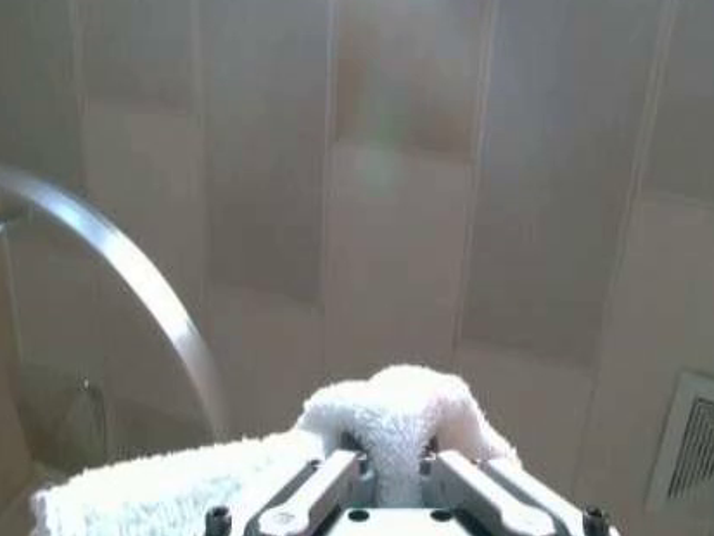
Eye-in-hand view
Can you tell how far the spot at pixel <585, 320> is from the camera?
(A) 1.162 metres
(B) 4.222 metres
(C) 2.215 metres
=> A
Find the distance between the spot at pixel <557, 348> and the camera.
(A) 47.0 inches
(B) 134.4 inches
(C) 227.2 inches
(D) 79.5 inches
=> A
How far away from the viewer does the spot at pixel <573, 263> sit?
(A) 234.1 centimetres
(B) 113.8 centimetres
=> B
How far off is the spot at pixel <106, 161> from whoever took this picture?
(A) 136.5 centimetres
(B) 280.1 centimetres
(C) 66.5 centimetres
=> A
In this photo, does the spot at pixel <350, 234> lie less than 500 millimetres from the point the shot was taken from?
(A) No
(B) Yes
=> A
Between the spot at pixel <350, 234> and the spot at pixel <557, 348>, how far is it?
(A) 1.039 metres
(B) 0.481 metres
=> B
